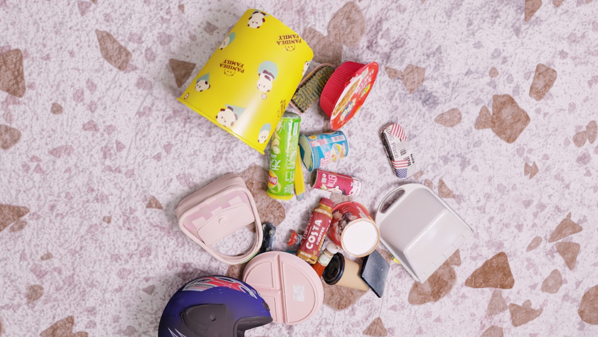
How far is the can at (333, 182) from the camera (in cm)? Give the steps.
Opposite edges: (310, 177), (361, 188)
True span across the line of sight ≈ 13.9 cm
Span in the image = √((361 − 310)² + (188 − 177)²) = 52 px
Focal length ≈ 430 px
Distance from the camera = focal length × true span ÷ span in the image = 430 × 13.9 ÷ 52 = 114.9 cm
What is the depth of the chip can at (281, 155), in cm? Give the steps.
Opposite edges: (287, 111), (279, 199)
True span across the line of sight ≈ 22.4 cm
Span in the image = √((287 − 279)² + (199 − 111)²) = 88 px
Distance from the camera = focal length × true span ÷ span in the image = 430 × 22.4 ÷ 88 = 109.5 cm
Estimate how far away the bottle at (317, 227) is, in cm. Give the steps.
Opposite edges: (329, 199), (304, 261)
True span across the line of sight ≈ 18.0 cm
Span in the image = √((329 − 304)² + (261 − 199)²) = 67 px
Distance from the camera = focal length × true span ÷ span in the image = 430 × 18.0 ÷ 67 = 115.5 cm
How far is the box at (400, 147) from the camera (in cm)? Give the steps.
Opposite edges: (389, 124), (408, 177)
True span across the line of sight ≈ 15.4 cm
Span in the image = √((408 − 389)² + (177 − 124)²) = 56 px
Distance from the camera = focal length × true span ÷ span in the image = 430 × 15.4 ÷ 56 = 118.2 cm
